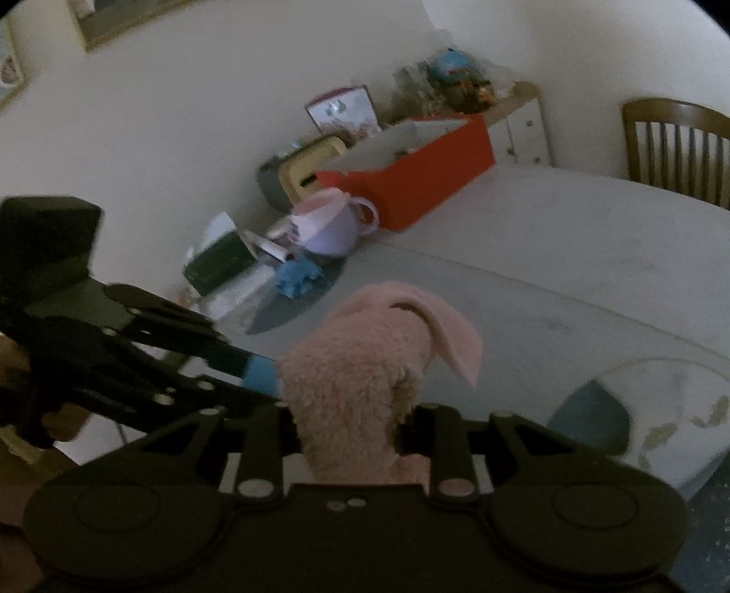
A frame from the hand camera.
The pink mug: how wide? Report lengths in mm. 123 millimetres
Taking depth into account, what's the distance between the red box at (409, 167) and the pink mug at (328, 223)? Report lengths in mm. 157 millimetres
What's farther from the viewpoint: the pink mug or the pink cloth at (351, 382)? the pink mug
